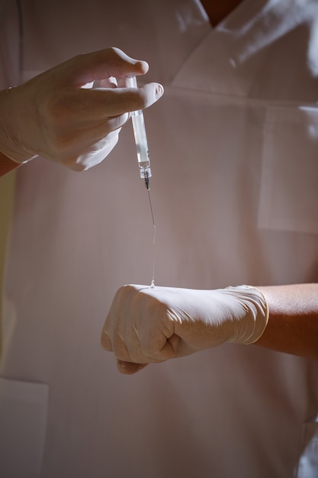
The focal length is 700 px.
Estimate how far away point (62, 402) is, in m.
0.839
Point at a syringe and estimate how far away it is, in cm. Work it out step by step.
Location: (140, 139)
Endpoints: (131, 76), (148, 189)
Size in pixels = sqrt((148 - 131)^2 + (189 - 76)^2) = 114 px
Actual size: about 11.6 cm
Depth = focal length * actual size / size in pixels = 700 * 11.6 / 114 = 71.2 cm
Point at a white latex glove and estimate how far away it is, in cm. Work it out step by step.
Location: (179, 322)
Endpoints: (101, 333), (268, 310)
Size in pixels = sqrt((268 - 101)^2 + (333 - 310)^2) = 169 px
Actual size: about 16.6 cm
Depth = focal length * actual size / size in pixels = 700 * 16.6 / 169 = 68.8 cm
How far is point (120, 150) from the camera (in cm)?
84.2
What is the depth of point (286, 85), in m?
0.833
